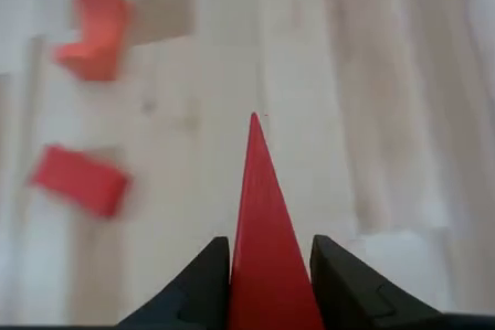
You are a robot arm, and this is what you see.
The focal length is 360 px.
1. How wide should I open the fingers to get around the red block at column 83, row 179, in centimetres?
2.8
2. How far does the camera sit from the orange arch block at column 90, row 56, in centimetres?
22.3
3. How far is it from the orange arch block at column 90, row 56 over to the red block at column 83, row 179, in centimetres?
7.8
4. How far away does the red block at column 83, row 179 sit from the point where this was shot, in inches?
8.6
